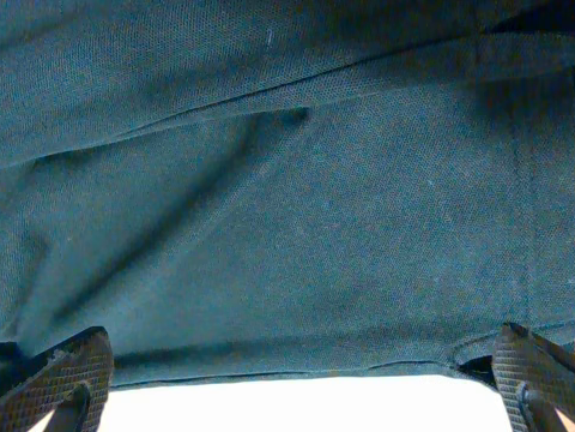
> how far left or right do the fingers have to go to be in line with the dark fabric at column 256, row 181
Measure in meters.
It comes to 0.017 m left.
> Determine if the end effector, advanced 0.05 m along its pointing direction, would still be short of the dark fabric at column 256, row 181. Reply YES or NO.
YES.
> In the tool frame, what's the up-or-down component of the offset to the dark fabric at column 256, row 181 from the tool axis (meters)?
Move 0.018 m up.
